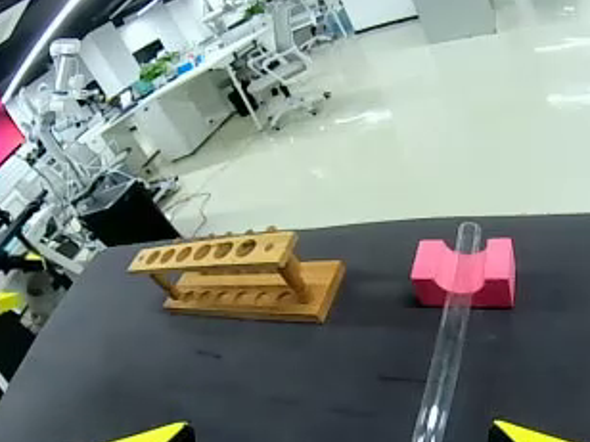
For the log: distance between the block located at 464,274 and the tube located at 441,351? Close to 6.5 centimetres.
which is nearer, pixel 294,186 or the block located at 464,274 The block located at 464,274, it seems.
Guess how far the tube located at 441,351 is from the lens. Around 27.5 centimetres.
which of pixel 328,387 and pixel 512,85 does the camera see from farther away The farther one is pixel 512,85.
